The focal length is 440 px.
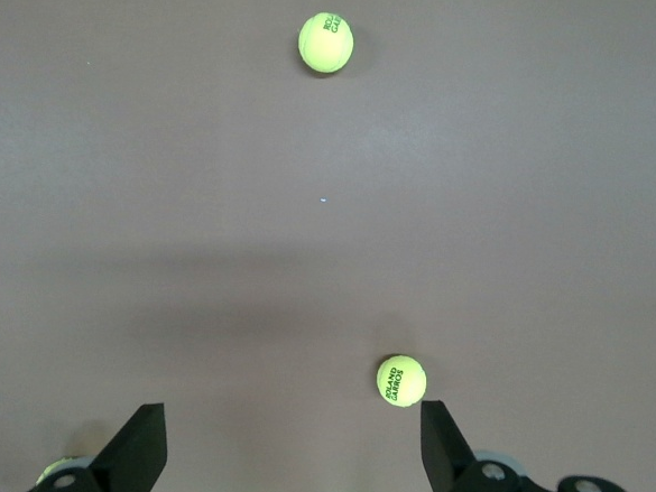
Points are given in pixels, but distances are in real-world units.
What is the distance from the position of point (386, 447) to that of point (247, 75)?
22.77 inches

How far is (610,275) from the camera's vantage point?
62.3 centimetres

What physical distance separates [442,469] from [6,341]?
725 mm

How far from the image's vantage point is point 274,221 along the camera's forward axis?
0.609 meters

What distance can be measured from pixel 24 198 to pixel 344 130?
18.16 inches

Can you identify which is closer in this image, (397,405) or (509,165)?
(509,165)

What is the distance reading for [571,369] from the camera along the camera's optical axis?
64.3cm

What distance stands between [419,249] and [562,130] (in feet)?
0.824

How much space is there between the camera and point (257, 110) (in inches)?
23.17

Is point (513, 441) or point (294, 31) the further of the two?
point (513, 441)

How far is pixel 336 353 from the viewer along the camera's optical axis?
25.07 inches

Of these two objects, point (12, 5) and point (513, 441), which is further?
point (513, 441)

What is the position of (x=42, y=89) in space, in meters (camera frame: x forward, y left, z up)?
(0.582, 0.389, 0.214)

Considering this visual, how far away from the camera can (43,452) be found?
657 mm

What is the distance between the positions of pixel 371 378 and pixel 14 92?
0.642 meters

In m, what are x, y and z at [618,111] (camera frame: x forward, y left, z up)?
(0.591, -0.395, 0.183)

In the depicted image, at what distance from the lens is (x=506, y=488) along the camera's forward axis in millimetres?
98

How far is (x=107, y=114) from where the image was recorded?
1.928ft

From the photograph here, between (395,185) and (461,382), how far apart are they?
1.014ft

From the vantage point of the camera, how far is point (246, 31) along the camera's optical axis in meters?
0.574

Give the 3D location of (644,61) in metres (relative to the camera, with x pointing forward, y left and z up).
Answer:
(0.582, -0.422, 0.247)
